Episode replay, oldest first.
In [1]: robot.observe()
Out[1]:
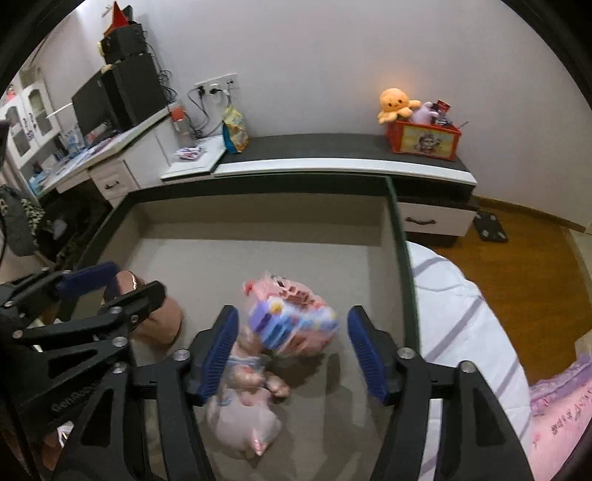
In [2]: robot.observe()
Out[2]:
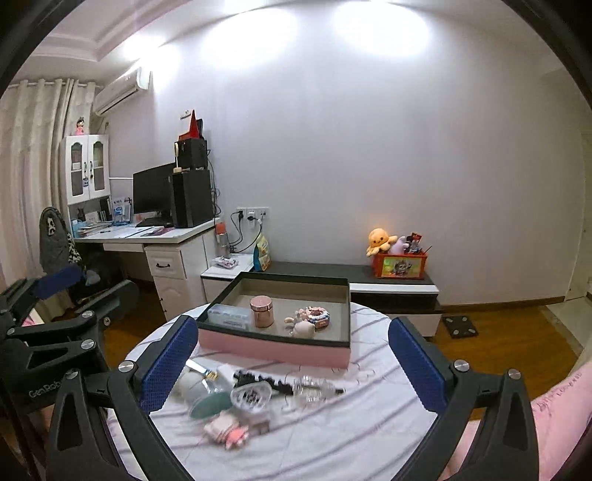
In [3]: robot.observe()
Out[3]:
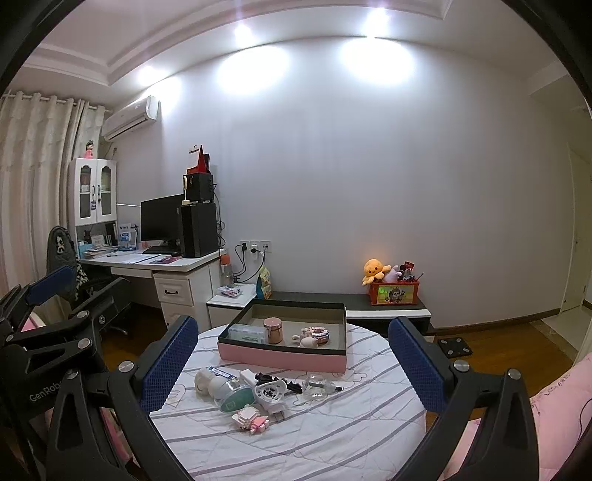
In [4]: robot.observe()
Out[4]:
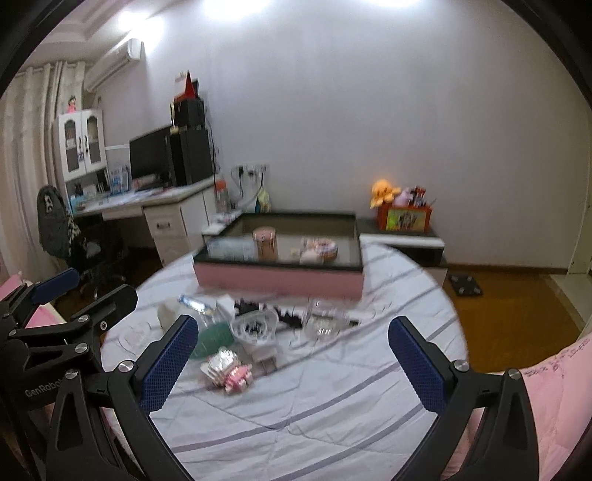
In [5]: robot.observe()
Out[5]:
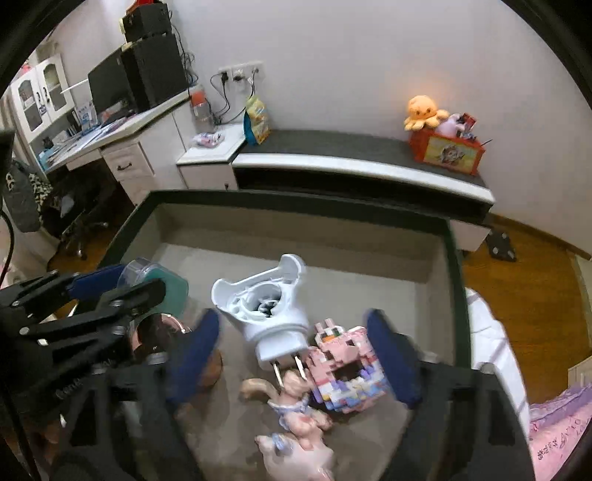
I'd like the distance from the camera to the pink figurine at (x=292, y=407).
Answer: 3.8 inches from the camera.
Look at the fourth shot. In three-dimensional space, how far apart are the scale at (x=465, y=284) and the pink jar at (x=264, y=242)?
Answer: About 63.2 inches, straight-line.
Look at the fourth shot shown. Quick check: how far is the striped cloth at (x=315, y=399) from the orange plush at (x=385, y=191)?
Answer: It's about 48.8 inches.
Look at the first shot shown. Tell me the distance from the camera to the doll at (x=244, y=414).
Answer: The camera is 3.3 inches from the doll at (x=244, y=414).
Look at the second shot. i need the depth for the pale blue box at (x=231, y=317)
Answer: It's about 15.2 inches away.
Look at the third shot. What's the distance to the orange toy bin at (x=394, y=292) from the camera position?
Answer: Looks like 52.4 inches.
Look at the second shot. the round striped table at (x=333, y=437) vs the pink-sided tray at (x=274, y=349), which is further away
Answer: I think the pink-sided tray.
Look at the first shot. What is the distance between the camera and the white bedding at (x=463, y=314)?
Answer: Looks like 5.2 inches.
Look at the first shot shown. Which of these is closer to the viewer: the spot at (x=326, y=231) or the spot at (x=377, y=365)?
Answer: The spot at (x=377, y=365), by the look of it.
